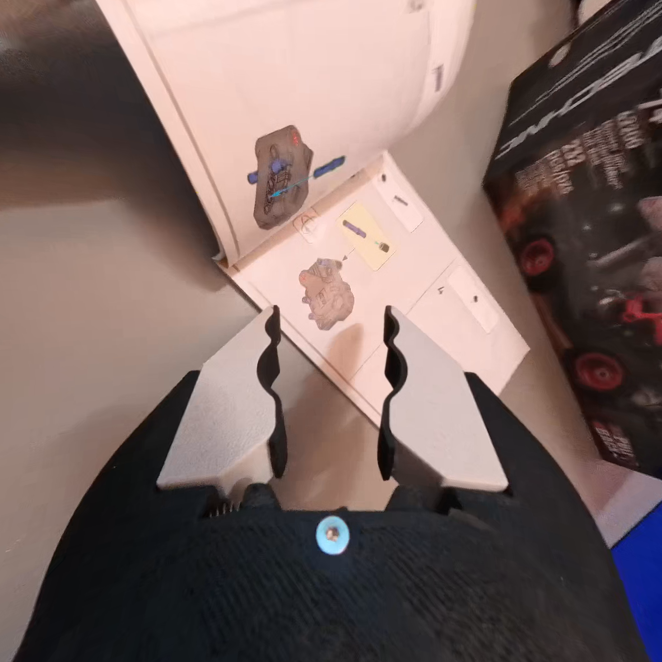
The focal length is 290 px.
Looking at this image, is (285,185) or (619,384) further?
(619,384)

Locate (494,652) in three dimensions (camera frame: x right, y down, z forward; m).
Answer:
(0.022, 0.043, 0.038)

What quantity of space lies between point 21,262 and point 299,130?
13.4cm

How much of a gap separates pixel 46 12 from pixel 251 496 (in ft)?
0.729

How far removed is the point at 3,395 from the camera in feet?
0.413

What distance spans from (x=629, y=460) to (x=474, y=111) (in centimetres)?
30.0

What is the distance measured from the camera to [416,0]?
11.2cm

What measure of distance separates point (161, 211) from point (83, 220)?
0.033 metres

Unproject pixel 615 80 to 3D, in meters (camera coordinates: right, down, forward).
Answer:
(0.141, -0.124, 0.144)

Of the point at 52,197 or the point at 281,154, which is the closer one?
the point at 281,154

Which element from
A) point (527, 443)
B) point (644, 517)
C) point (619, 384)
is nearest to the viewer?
point (527, 443)

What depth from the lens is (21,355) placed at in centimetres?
12.8

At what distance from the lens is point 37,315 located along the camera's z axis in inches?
5.13

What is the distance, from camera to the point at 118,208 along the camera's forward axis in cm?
14.1

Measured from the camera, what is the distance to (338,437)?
17.5 cm

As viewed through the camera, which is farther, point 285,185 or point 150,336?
point 150,336

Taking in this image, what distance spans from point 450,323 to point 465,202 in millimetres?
89

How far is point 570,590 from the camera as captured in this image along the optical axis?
0.151 ft

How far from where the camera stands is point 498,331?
8.51 inches

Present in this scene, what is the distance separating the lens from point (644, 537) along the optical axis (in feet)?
0.838

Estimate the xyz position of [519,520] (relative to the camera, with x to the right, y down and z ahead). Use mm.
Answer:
(36, 36, 55)

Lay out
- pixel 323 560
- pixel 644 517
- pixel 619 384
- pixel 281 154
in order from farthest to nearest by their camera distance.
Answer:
pixel 644 517 → pixel 619 384 → pixel 281 154 → pixel 323 560

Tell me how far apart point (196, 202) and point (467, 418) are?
15.9 centimetres
